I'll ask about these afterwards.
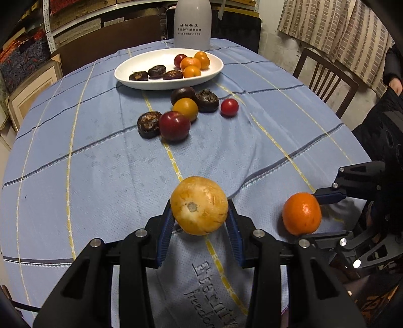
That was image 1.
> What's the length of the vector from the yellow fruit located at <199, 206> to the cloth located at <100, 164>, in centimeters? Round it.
Roughly 16 centimetres
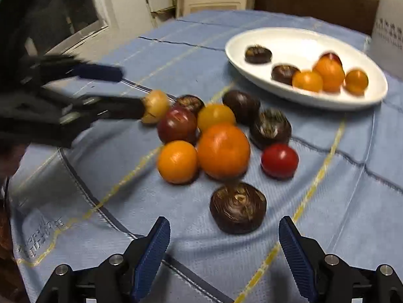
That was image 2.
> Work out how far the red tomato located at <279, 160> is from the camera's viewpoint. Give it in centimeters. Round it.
Roughly 16 centimetres
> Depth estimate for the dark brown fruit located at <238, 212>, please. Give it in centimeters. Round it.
Roughly 14 centimetres
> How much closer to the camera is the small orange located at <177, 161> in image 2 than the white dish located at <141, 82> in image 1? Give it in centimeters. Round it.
7 centimetres
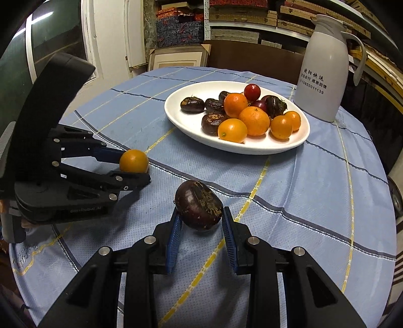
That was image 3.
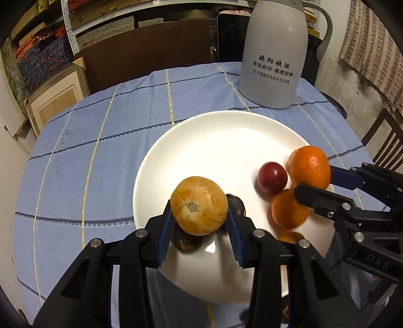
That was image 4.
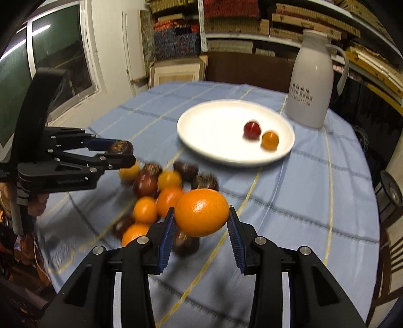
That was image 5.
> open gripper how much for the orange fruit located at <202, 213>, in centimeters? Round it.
Roughly 4 centimetres
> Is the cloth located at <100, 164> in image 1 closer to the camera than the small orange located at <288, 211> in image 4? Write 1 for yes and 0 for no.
0
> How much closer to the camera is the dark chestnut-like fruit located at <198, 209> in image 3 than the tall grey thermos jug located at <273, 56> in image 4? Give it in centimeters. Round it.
10 centimetres
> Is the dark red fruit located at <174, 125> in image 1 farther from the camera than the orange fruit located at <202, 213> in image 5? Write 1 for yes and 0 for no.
1
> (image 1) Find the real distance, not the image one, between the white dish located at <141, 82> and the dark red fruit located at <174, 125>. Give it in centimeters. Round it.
Roughly 13 centimetres
